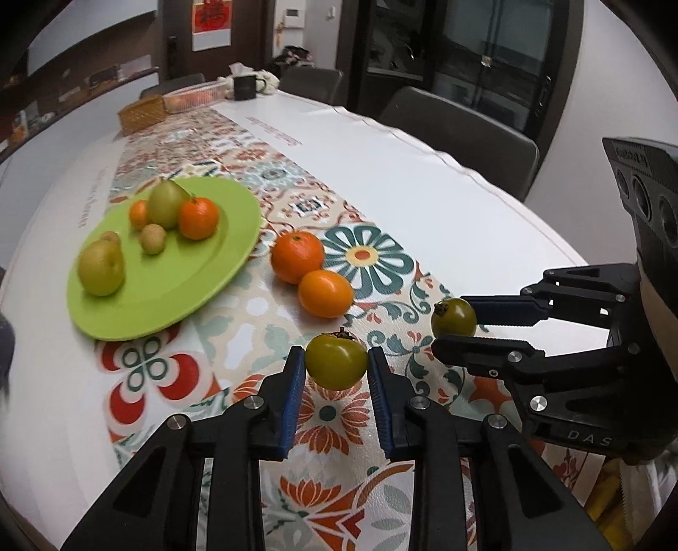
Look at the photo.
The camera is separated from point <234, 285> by 0.196 meters.
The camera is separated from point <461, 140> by 0.425 meters.
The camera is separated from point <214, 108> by 0.628 meters.
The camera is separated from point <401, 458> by 0.067 meters.
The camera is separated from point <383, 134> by 0.475 meters.
